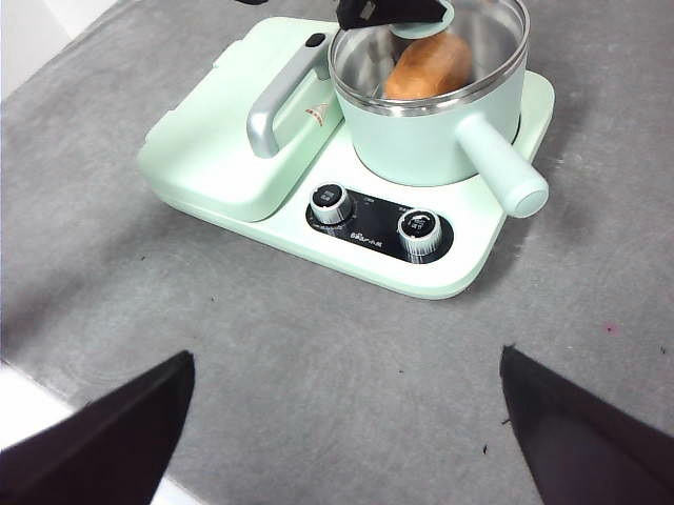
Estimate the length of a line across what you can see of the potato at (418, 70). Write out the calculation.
Real size: about 7.5 cm
Edge pixels: (386, 81), (471, 53)
Size in the image = sqrt((471 - 386)^2 + (81 - 53)^2) = 89 px
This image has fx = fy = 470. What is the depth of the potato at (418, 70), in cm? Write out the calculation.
Distance = focal length * real size / size in the image = 470 * 7.5 / 89 = 39.6 cm
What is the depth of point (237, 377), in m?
0.412
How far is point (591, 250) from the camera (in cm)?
40.3
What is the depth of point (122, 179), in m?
0.597
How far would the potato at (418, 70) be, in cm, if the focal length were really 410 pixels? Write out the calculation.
Distance = focal length * real size / size in the image = 410 * 7.5 / 89 = 34.6 cm
